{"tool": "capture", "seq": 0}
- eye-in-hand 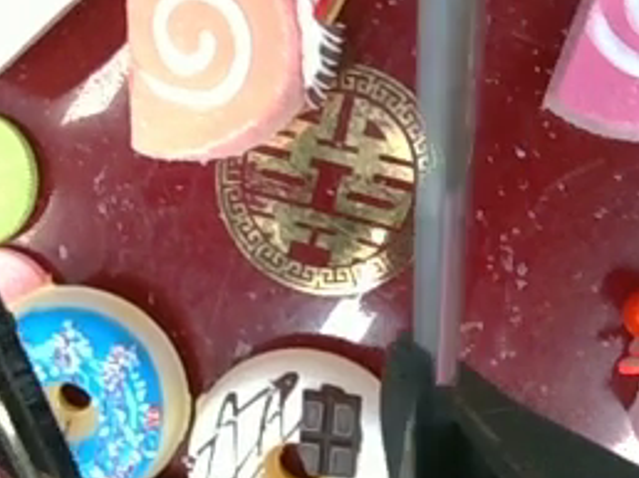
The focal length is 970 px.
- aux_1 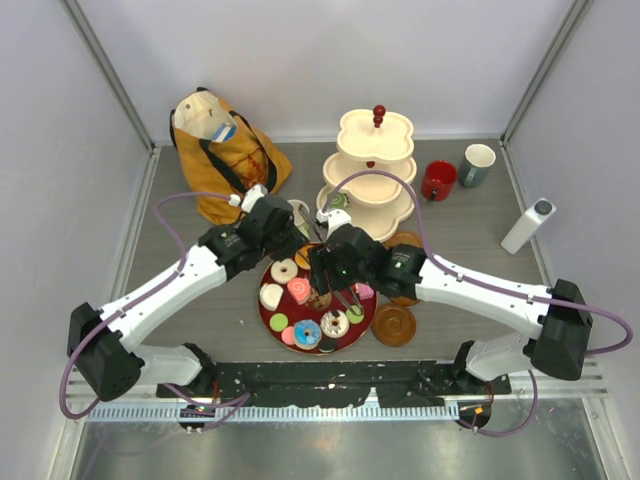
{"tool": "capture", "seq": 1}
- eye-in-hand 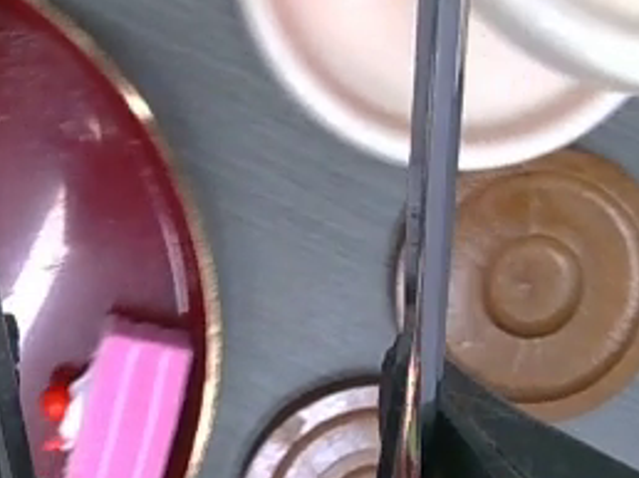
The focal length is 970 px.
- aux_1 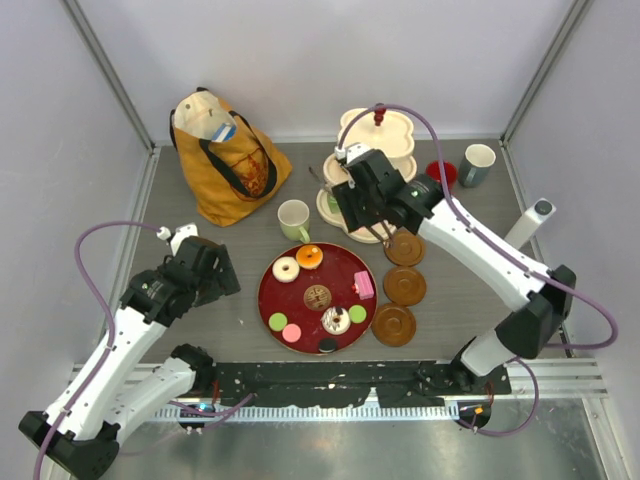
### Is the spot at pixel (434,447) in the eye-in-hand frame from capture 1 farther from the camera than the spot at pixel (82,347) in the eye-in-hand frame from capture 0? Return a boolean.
False

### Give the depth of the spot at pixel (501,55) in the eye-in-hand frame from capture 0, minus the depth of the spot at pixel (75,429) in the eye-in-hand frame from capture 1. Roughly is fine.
-6 cm.

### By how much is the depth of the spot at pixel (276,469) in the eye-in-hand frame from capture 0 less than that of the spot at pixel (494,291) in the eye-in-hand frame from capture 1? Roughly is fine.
10 cm.

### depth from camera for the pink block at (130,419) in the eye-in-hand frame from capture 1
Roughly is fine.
34 cm.

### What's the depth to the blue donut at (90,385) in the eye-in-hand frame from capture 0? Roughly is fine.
27 cm.

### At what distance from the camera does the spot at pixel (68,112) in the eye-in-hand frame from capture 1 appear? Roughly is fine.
35 cm.

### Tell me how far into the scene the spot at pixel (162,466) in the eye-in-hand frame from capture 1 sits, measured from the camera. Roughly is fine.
35 cm.

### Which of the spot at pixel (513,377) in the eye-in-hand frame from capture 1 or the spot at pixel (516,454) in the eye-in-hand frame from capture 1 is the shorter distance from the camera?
The spot at pixel (516,454) in the eye-in-hand frame from capture 1.

